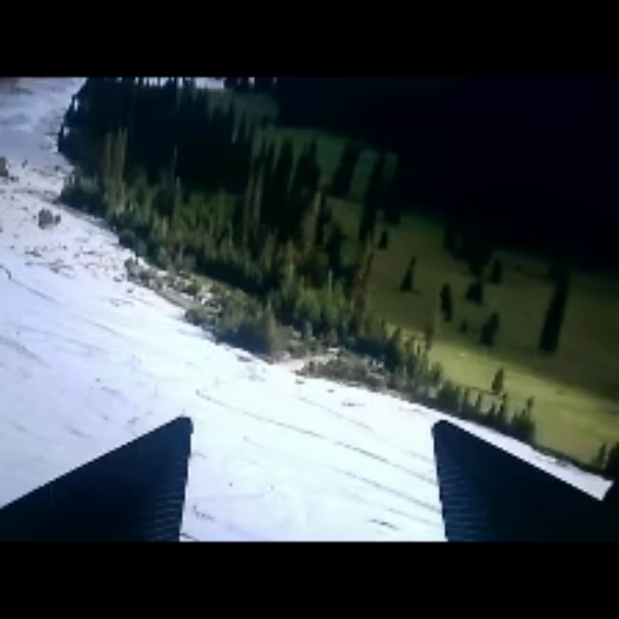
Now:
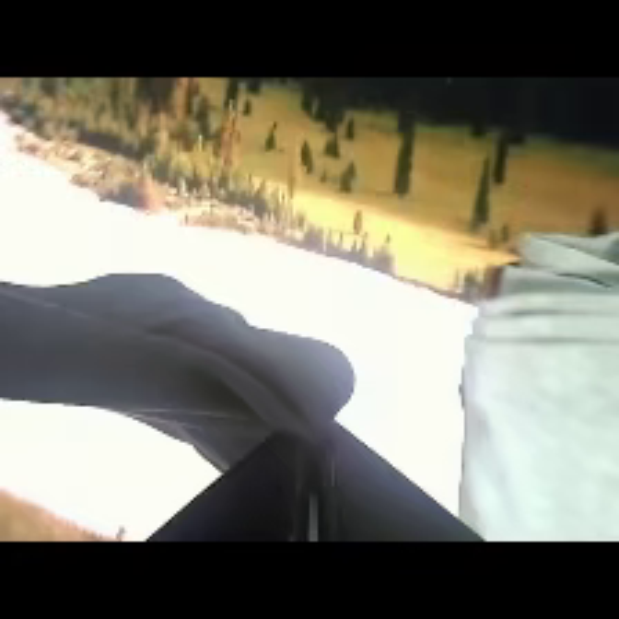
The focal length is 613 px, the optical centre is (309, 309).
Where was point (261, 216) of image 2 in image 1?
[392, 369]
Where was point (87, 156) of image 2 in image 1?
[204, 288]
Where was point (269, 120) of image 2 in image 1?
[407, 255]
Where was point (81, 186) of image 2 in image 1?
[196, 324]
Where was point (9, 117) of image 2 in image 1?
[119, 239]
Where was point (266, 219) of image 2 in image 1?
[398, 372]
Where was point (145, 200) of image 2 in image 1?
[265, 343]
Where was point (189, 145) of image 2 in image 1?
[317, 281]
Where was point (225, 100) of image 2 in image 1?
[360, 231]
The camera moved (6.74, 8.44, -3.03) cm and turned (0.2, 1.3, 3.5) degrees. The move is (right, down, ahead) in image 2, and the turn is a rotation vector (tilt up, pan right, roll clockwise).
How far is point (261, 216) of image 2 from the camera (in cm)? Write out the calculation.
Match in image 1: (392, 369)
Lens distortion: small
With the camera's turn undone = (392, 369) rotated by (-0.2, -1.3, -3.5) degrees = (381, 366)
Parallax in y = 366 - 216 = 150 px
Pixels from centre = 366 - 309 = 57 px
Depth = (focal length × move down - pixels from centre × move ahead) / parallax = (613 × 8.44 - 57 × (-3.03)) / 150 = (5173.72 - (-172.71)) / 150 = 5346.43 / 150 = 35.6 cm
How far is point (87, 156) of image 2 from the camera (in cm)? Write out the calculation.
Match in image 1: (204, 288)
Lens distortion: small
With the camera's turn undone = (204, 288) rotated by (-0.2, -1.3, -3.5) degrees = (189, 297)
Parallax in y = 297 - 156 = 141 px
Pixels from centre = 297 - 309 = -12 px
Depth = (focal length × move down - pixels from centre × move ahead) / parallax = (613 × 8.44 - (-12) × (-3.03)) / 141 = (5173.72 - 36.36) / 141 = 5137.36 / 141 = 36.4 cm
